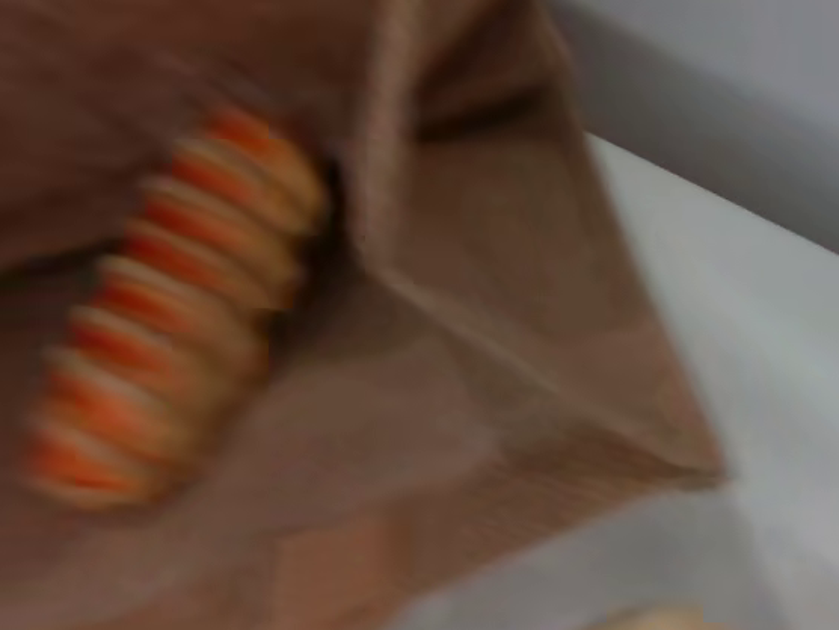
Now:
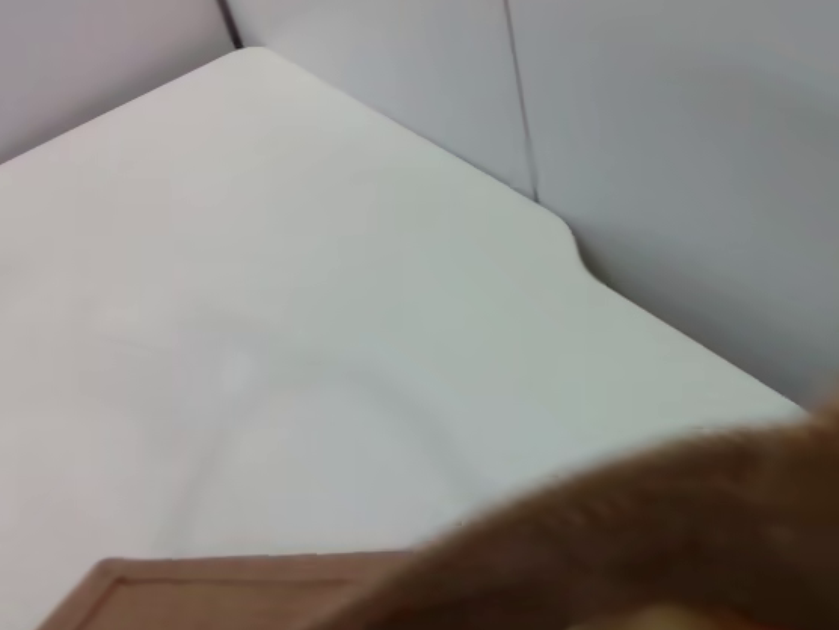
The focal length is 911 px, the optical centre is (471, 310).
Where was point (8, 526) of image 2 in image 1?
out of view
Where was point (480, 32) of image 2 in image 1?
out of view
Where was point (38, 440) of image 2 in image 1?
out of view
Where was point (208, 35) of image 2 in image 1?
out of view
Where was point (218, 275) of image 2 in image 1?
out of view
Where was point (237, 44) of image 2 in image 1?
out of view
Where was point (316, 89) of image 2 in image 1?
out of view
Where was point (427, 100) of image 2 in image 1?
out of view
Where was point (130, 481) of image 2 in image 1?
out of view
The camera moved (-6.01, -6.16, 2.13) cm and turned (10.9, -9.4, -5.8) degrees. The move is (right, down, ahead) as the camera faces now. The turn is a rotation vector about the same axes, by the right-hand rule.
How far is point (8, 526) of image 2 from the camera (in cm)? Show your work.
In image 1: out of view, so can't triangulate
Estimated depth ~ 43.4 cm
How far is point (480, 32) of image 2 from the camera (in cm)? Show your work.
In image 1: out of view, so can't triangulate
Estimated depth ~ 50.3 cm
